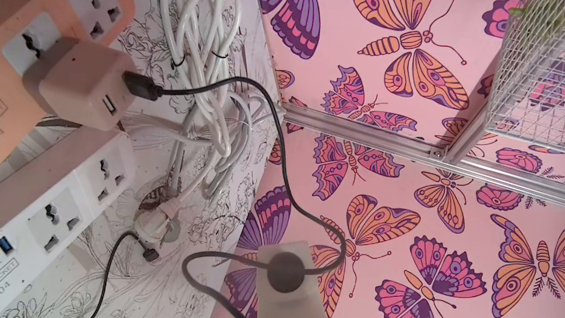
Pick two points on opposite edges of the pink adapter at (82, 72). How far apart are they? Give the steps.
Physical size ~ 4.5 cm
Opposite edges: (68, 120), (93, 41)
Apparent size = sqrt((93 - 68)**2 + (120 - 41)**2) = 83 px
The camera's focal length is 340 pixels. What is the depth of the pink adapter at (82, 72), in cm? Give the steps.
Depth = focal length * physical size / apparent size = 340 * 4.5 / 83 = 18.4 cm
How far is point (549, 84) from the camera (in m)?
0.515
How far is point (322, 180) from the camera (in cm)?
82.3
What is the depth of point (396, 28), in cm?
52.3
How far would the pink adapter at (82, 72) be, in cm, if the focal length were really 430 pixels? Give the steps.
Depth = focal length * physical size / apparent size = 430 * 4.5 / 83 = 23.3 cm
